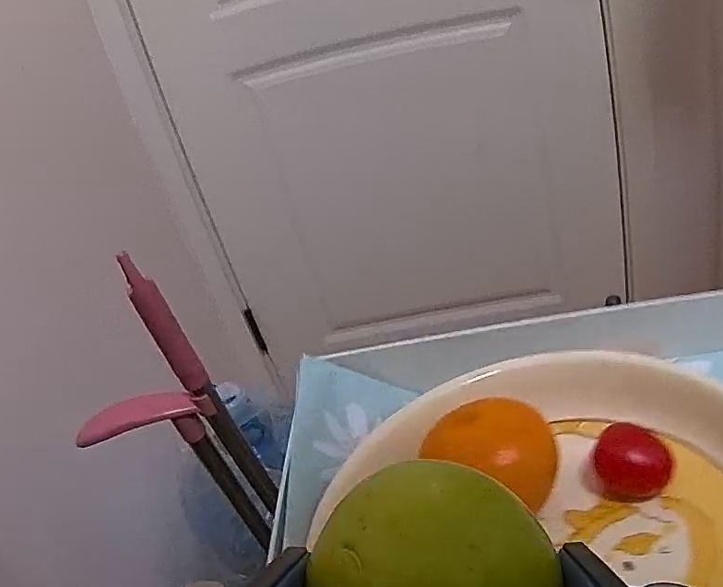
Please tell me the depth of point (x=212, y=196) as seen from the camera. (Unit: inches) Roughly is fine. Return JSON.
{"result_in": 50}
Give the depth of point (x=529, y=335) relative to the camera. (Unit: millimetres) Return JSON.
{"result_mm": 329}
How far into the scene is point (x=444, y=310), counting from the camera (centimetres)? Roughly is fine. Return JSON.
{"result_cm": 138}
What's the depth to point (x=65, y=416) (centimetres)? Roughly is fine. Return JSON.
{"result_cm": 84}
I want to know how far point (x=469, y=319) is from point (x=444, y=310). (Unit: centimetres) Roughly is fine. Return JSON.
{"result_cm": 6}
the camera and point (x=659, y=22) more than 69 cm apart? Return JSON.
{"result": true}
